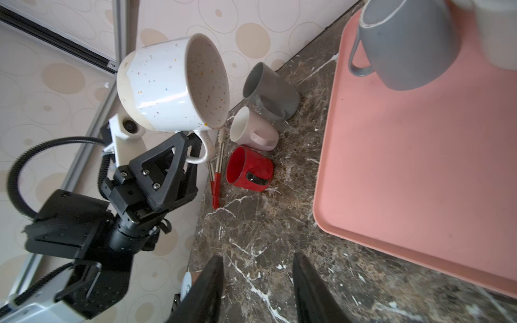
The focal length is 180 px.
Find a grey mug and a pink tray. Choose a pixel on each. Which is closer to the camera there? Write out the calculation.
Grey mug: pixel (268, 91), depth ≈ 37.6 cm
Pink tray: pixel (415, 194), depth ≈ 20.4 cm
Comparison: 20.4 < 37.6
Answer: pink tray
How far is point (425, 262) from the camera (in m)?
0.174
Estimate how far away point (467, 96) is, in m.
0.192
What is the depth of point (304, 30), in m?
0.475
